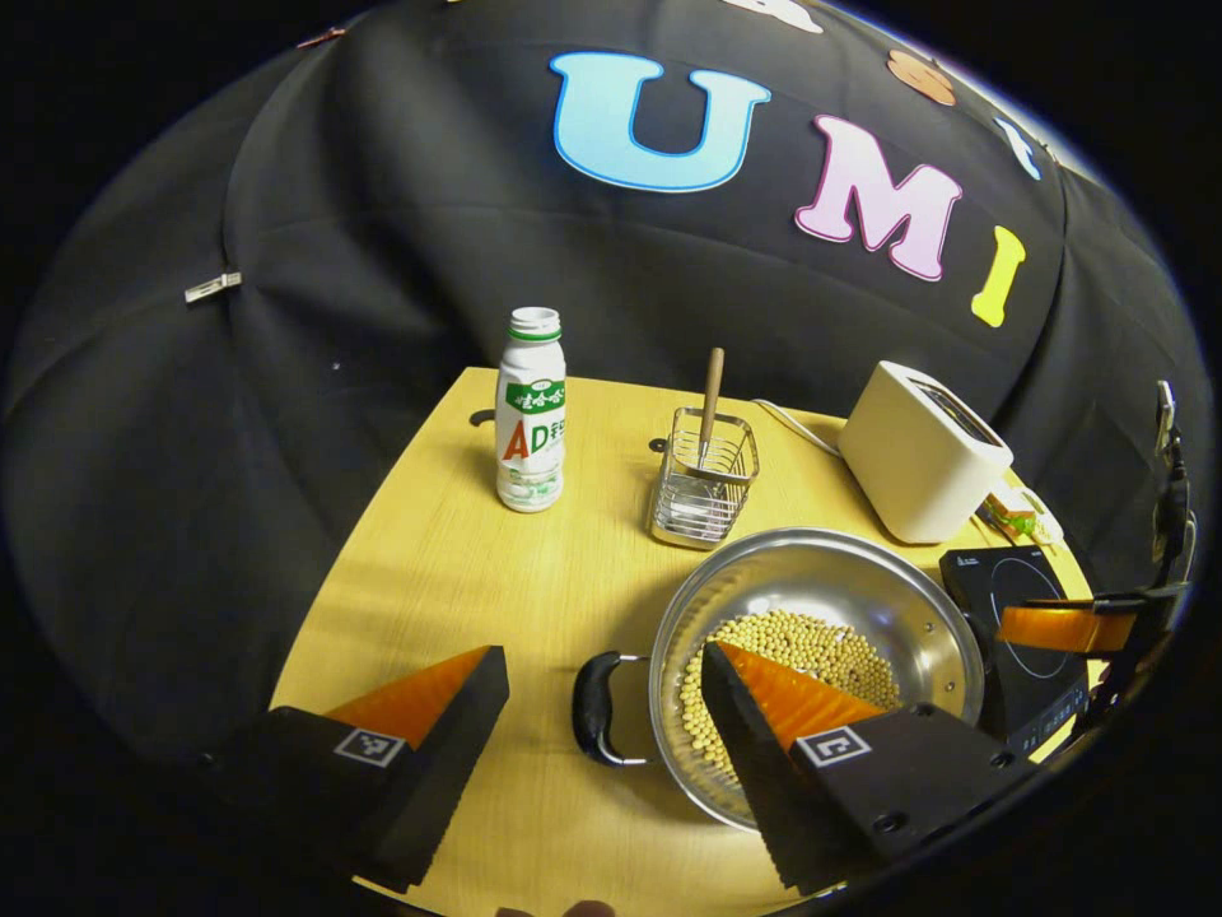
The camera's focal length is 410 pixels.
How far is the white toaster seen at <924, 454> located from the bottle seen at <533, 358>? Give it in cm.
42.1
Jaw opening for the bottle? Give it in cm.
5.2
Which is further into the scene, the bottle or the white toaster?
white toaster
